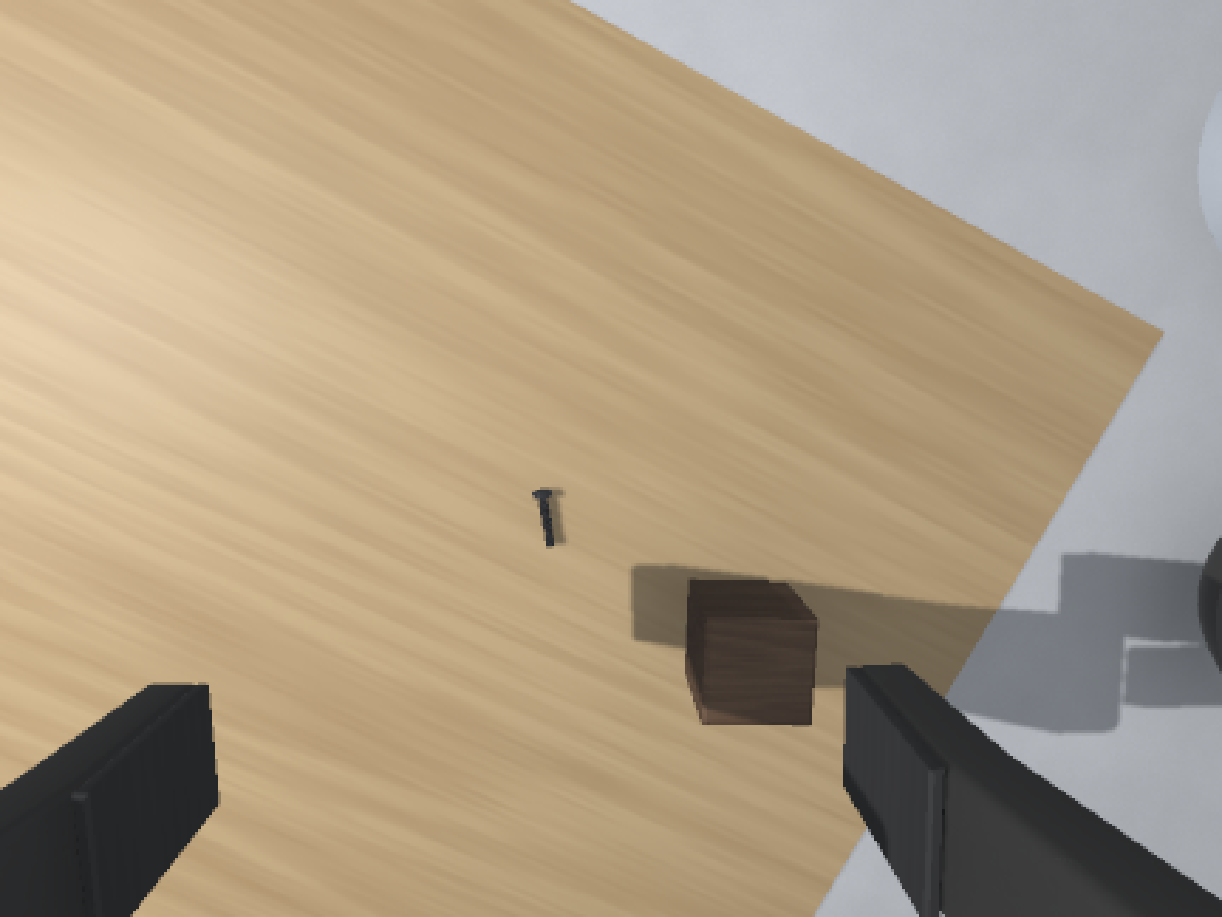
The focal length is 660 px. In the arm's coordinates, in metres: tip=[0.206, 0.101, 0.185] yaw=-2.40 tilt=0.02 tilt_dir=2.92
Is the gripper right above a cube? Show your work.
Cube: pixel (751, 652)
Where the gripper would land: (551, 551)
Gap right in the picture ≈ 0.054 m
Gap up in the picture ≈ -0.020 m
Picture right, in the arm's axes = (cos(yaw), sin(yaw)) = (cos(-2.40), sin(-2.40)) = (-0.737, -0.675)
Picture up, in the arm's axes = (-sin(yaw), cos(yaw)) = (0.675, -0.737)
Move = gap right * picture right + gap up * picture up = 0.054 * (-0.737, -0.675) + (-0.020) * (0.675, -0.737) = (-0.053, -0.022) m
New position = tip + move = (0.206, 0.101) + (-0.053, -0.022) = (0.153, 0.079) m
Distance to move = sqrt((-0.053)^2 + (-0.022)^2) = 0.057 m
Lined up (within 0.02 m)? 0.057 >= 0.02, so no
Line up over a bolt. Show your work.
Bolt: pixel (544, 513)
Where the gripper would land: (551, 551)
Gap right in the picture ≈ -0.001 m
Gap up in the picture ≈ 0.013 m
Picture right, in the arm's axes = (cos(yaw), sin(yaw)) = (cos(-2.40), sin(-2.40)) = (-0.737, -0.675)
Picture up, in the arm's axes = (-sin(yaw), cos(yaw)) = (0.675, -0.737)
Move = gap right * picture right + gap up * picture up = -0.001 * (-0.737, -0.675) + 0.013 * (0.675, -0.737) = (0.010, -0.009) m
New position = tip + move = (0.206, 0.101) + (0.010, -0.009) = (0.216, 0.092) m
Distance to move = sqrt(0.010^2 + (-0.009)^2) = 0.013 m
Lined up to begin with (within 0.02 m)? 0.013 < 0.02, so yes
